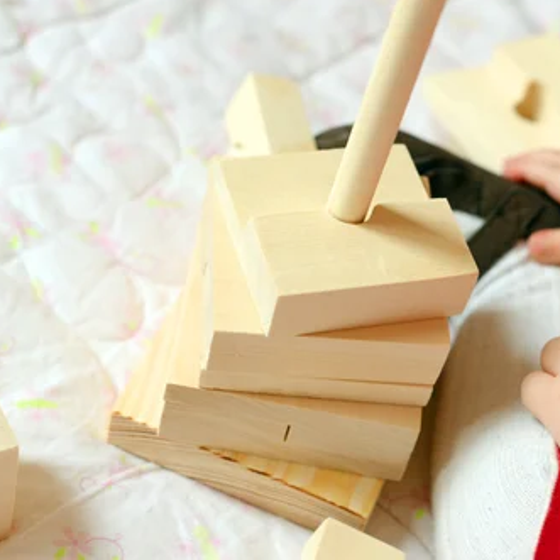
depth reading for the wooden dowel at pixel (x=386, y=93): 50.5 cm.
the spot at (x=472, y=48) z distance from camera: 78.4 cm.
the wooden block at pixel (x=224, y=464) distance from the wooden dowel at pixel (x=386, y=93): 14.3 cm.
